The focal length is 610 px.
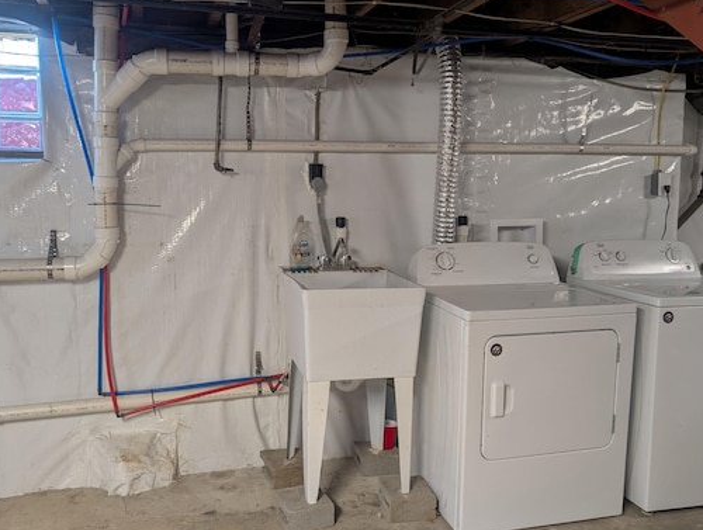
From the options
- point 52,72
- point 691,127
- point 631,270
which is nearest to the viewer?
point 52,72

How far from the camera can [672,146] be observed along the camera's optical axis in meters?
3.34

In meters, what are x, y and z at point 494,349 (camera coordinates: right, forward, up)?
(0.52, 2.25, -0.31)

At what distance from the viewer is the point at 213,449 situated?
2835 mm

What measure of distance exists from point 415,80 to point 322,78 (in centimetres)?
47

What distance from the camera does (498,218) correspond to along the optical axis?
10.4 ft

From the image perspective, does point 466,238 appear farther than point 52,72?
Yes

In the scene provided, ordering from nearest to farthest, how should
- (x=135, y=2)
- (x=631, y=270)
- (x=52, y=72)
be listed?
1. (x=135, y=2)
2. (x=52, y=72)
3. (x=631, y=270)

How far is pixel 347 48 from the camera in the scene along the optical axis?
2826 millimetres

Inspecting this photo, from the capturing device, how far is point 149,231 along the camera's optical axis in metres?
2.67

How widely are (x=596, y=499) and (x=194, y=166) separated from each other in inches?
85.6

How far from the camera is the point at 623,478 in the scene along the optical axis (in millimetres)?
2521

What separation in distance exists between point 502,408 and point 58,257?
1.88 m

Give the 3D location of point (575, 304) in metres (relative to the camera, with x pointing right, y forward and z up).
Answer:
(0.86, 2.38, -0.15)

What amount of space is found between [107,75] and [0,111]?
0.63m

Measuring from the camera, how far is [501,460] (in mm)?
2319

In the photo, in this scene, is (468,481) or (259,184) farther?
(259,184)

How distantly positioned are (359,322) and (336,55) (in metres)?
1.07

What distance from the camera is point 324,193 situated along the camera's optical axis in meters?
2.87

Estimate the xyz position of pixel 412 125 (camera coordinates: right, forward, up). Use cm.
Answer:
(30, 298, 68)

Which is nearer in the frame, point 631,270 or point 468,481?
point 468,481

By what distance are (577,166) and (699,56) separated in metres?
0.78

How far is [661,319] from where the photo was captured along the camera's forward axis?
2.42 m
